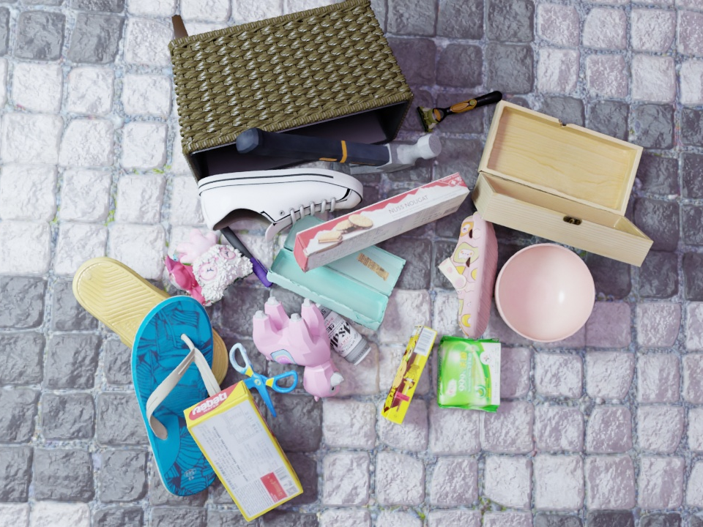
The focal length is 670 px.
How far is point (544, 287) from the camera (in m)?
1.00
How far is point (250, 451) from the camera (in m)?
0.92
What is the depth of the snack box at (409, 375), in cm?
101.4
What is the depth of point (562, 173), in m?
0.99
